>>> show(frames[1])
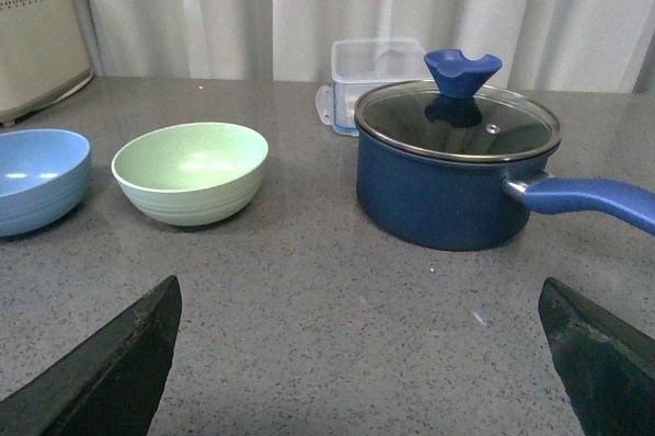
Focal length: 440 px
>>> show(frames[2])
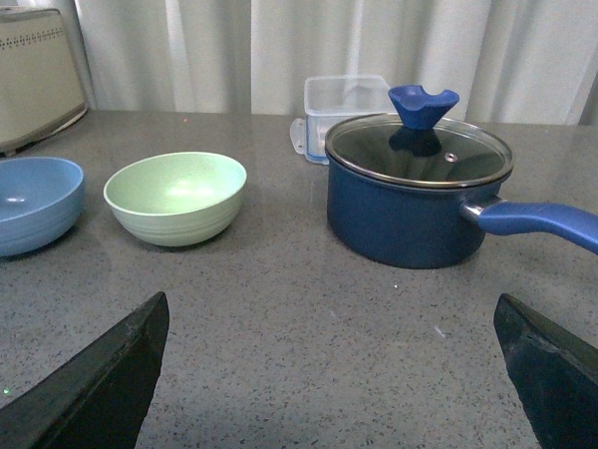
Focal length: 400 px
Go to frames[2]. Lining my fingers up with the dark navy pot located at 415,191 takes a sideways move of 8.4 cm to the right.
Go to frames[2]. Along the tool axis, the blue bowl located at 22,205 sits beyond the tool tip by 29.4 cm.
